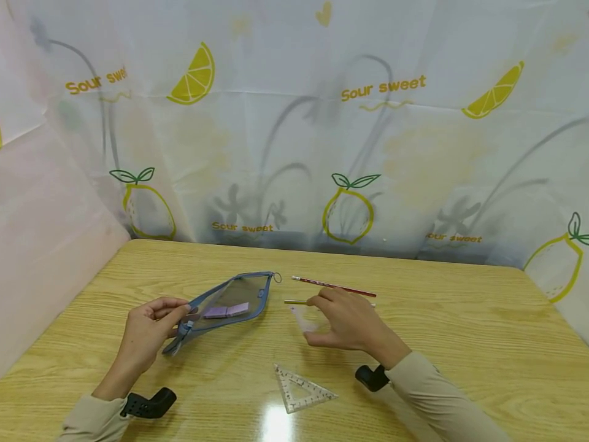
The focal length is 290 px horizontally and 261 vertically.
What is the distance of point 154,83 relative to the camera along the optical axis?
0.525 metres

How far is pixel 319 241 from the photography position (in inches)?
32.07

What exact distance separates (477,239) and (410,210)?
219 mm

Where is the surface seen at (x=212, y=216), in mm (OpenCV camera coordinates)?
(-216, -13, 770)

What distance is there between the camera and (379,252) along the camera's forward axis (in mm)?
833

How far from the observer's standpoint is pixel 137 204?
29.49 inches

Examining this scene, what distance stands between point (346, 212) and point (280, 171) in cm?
21.1

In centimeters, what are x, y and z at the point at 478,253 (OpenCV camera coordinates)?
(51.7, 10.3, 80.5)

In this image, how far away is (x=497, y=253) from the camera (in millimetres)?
779

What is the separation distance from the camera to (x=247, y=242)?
0.828m

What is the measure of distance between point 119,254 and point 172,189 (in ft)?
0.735

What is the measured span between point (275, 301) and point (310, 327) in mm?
134

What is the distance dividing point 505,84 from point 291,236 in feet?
1.937

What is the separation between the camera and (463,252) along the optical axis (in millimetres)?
810

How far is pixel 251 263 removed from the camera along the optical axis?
0.676 m

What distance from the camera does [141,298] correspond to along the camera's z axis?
0.584m

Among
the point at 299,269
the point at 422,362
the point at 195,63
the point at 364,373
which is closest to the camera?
the point at 422,362

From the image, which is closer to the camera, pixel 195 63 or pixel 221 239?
pixel 195 63

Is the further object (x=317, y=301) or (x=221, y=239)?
(x=221, y=239)

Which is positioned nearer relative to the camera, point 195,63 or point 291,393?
point 291,393

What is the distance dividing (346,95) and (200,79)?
28.1cm

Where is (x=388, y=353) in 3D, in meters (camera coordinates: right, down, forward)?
(0.125, 0.196, 0.383)

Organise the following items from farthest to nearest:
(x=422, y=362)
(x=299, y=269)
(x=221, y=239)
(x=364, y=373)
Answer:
1. (x=221, y=239)
2. (x=299, y=269)
3. (x=364, y=373)
4. (x=422, y=362)
